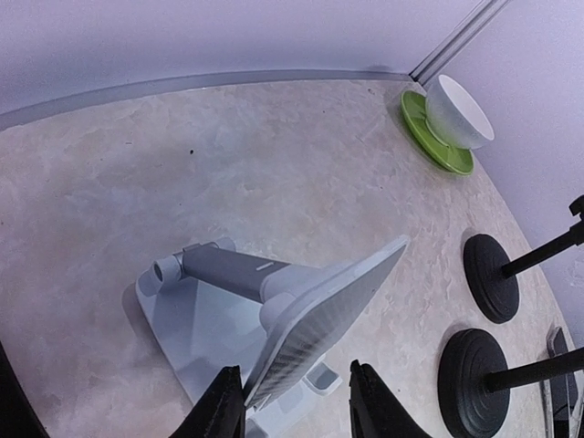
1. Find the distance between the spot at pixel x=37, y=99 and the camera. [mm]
The camera is 183 mm from the spot at pixel x=37, y=99.
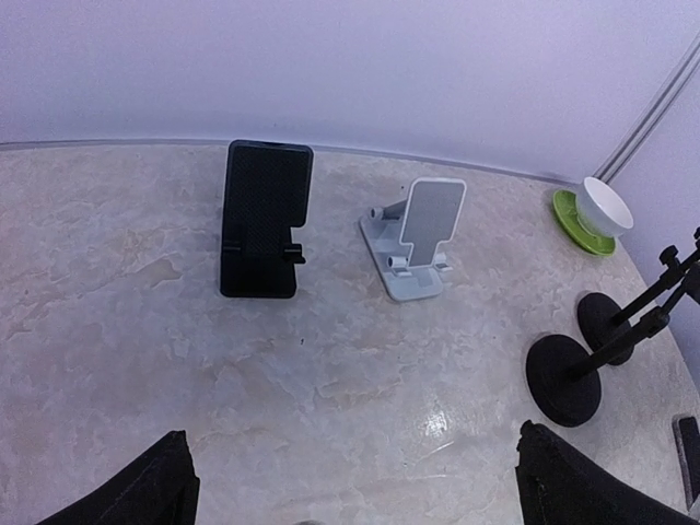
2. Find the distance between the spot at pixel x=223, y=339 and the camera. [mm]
The camera is 309 mm from the spot at pixel x=223, y=339.
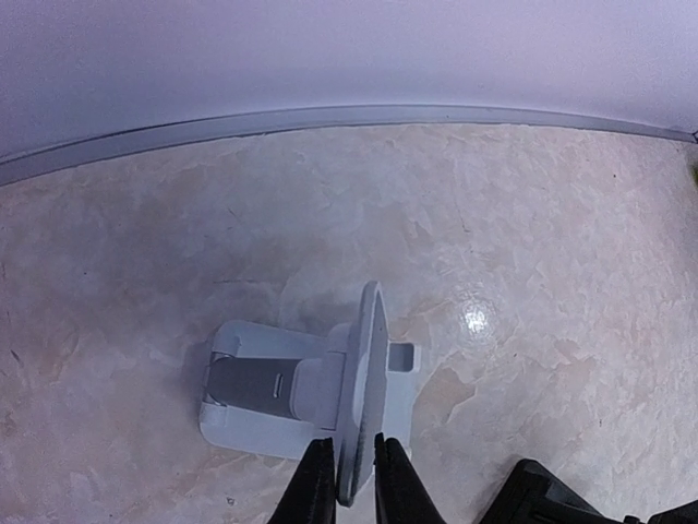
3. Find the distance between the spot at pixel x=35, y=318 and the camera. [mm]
The camera is 167 mm from the spot at pixel x=35, y=318.
